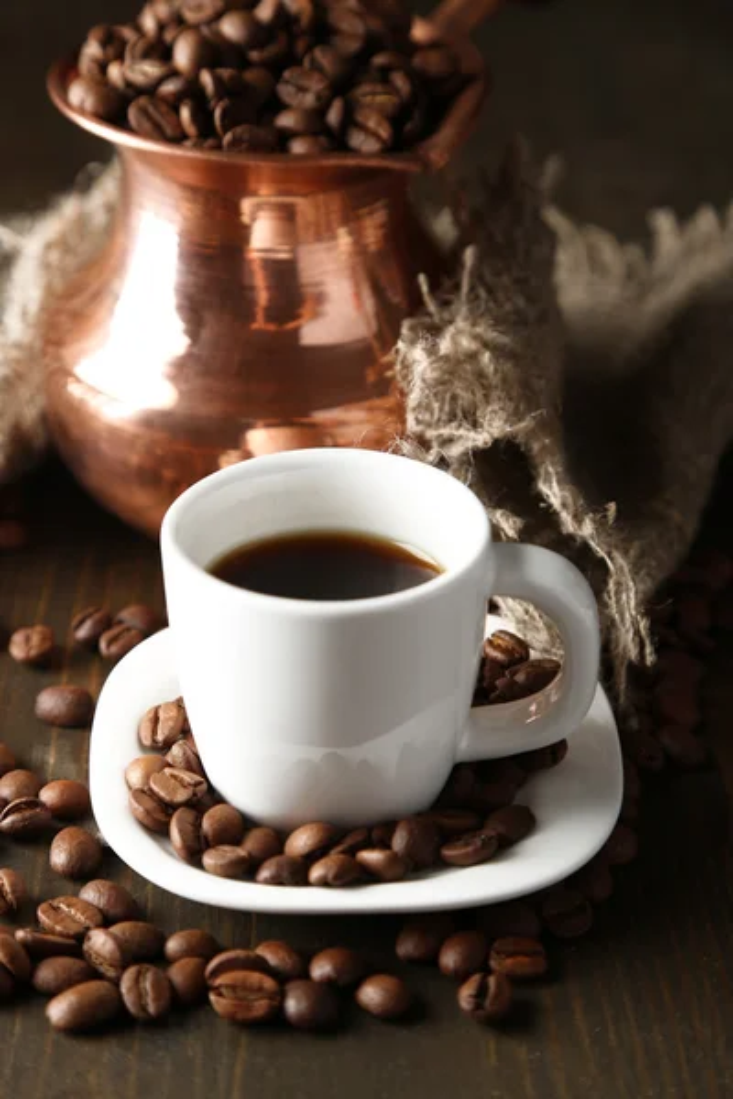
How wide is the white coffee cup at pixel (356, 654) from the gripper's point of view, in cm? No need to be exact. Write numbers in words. eight centimetres
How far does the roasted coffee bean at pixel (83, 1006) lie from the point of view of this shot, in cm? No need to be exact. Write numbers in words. forty-two centimetres
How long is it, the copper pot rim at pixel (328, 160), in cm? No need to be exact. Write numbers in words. nine centimetres
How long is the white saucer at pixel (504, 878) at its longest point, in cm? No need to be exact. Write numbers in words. nine centimetres
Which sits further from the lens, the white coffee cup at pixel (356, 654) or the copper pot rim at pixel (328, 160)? the copper pot rim
